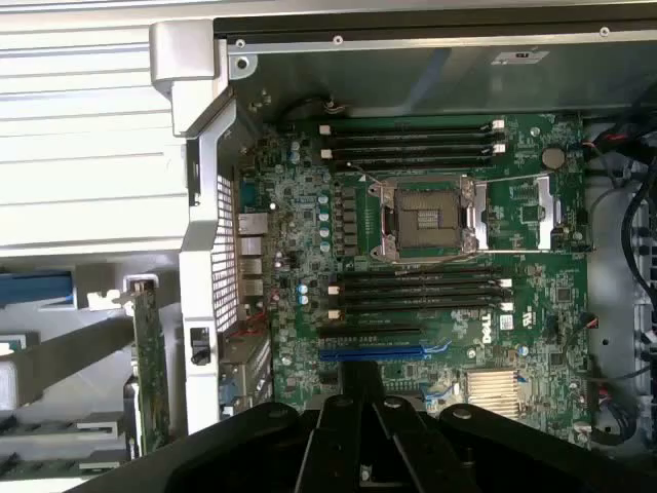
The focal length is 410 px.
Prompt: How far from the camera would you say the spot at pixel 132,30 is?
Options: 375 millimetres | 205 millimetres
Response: 375 millimetres

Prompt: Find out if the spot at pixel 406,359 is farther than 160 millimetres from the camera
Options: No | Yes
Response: Yes

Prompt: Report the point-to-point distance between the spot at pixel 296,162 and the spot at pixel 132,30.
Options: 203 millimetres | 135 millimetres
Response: 203 millimetres

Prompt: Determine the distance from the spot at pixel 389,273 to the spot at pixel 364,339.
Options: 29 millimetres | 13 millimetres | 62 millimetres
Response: 62 millimetres

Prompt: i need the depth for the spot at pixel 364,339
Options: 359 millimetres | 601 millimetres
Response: 359 millimetres

